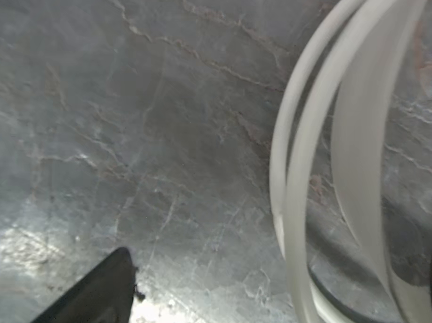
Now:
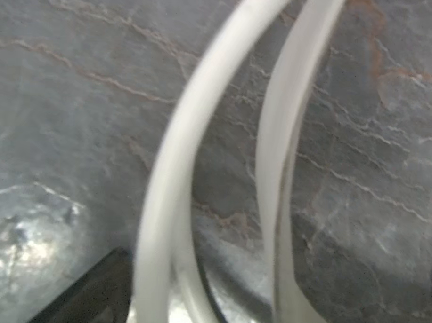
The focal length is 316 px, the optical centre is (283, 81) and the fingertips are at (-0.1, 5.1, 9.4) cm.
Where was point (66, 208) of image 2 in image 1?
[192, 165]
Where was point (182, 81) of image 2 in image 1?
[276, 70]
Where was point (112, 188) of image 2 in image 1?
[225, 151]
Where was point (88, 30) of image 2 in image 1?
[210, 30]
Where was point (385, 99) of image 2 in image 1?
[425, 88]
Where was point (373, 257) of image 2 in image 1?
[416, 215]
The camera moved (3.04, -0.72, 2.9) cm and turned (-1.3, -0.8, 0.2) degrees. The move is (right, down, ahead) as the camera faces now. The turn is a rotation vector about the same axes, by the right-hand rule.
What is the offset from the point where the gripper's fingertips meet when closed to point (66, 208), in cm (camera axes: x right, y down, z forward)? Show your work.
In image 1: (192, 165)
Lens distortion: small
With the camera's turn undone = (192, 165) rotated by (1.3, 0.8, -0.2) degrees = (198, 157)
Parallax in x = 198 - 66 = 132 px
Pixels from centre = 198 - 283 = -85 px
Depth = (focal length · move right - pixels from centre · move ahead) / parallax = (316 · 3.04 - (-85) · 2.9) / 132 = (960.64 - (-246.5)) / 132 = 1207.14 / 132 = 9.1 cm
Right of the camera ≈ -6.3 cm
Down from the camera ≈ 3.4 cm
From the fingertips = (right, down, depth) - fingertips = (-6.3, 3.4, 9.1) - (-0.1, 5.1, 9.4) = (-6.2, -1.7, -0.3) cm
Between the fingers? no
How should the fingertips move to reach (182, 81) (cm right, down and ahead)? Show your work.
In image 1: (276, 70)
Lens distortion: small
With the camera's turn undone = (276, 70) rotated by (1.3, 0.8, -0.2) degrees = (280, 63)
Parallax in x = 280 - 182 = 98 px
Pixels from centre = 280 - 283 = -3 px
Depth = (focal length · move right - pixels from centre · move ahead) / parallax = (316 · 3.04 - (-3) · 2.9) / 98 = (960.64 - (-8.7)) / 98 = 969.34 / 98 = 9.9 cm
Right of the camera = (x - centre x) · depth / focal length = (182 - 283) · 9.9 / 316 = -3.2 cm
Down from the camera = (y - centre y) · depth / focal length = (81 - 81) · 9.9 / 316 = 0.0 cm
From the fingertips = (right, down, depth) - fingertips = (-3.2, 0.0, 9.9) - (-0.1, 5.1, 9.4) = (-3.1, -5.1, 0.5) cm
Between the fingers? no
